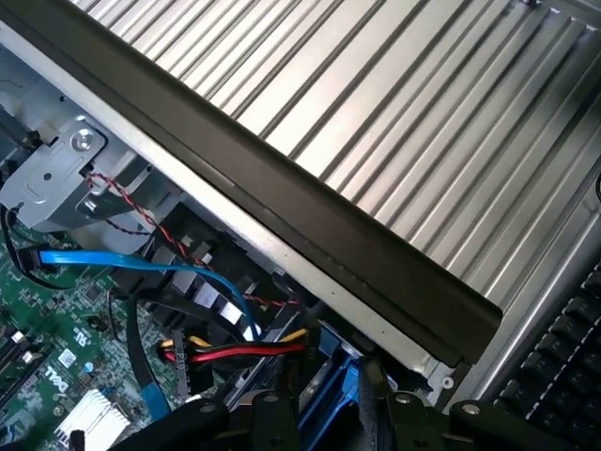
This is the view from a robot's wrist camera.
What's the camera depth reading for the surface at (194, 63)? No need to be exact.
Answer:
41 centimetres
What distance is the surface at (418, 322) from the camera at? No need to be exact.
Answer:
16 centimetres
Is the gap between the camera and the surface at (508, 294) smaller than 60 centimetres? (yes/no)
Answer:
yes
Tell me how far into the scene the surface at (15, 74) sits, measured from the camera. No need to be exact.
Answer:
28 centimetres
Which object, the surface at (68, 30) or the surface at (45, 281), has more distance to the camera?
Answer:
the surface at (45, 281)
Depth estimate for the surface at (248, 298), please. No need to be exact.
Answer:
24 centimetres
